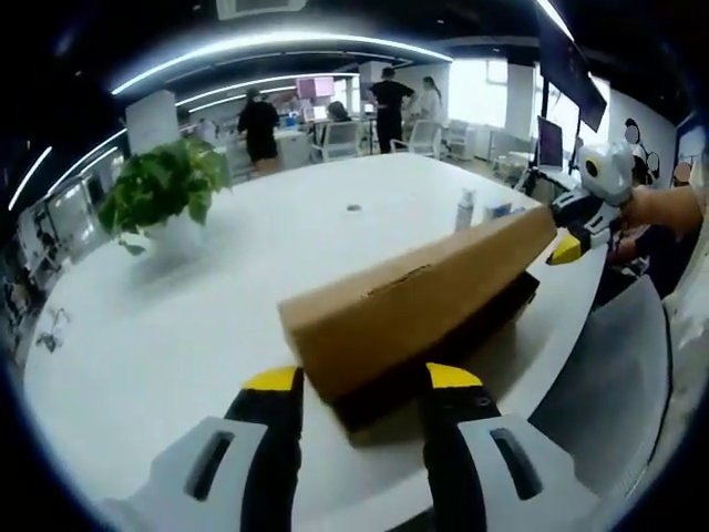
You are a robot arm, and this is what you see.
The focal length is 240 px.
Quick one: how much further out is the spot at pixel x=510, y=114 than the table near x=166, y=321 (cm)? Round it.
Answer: About 308 centimeters.
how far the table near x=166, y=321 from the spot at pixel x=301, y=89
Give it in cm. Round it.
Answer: About 339 centimeters.
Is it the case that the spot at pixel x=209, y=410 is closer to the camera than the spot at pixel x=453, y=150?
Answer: Yep.
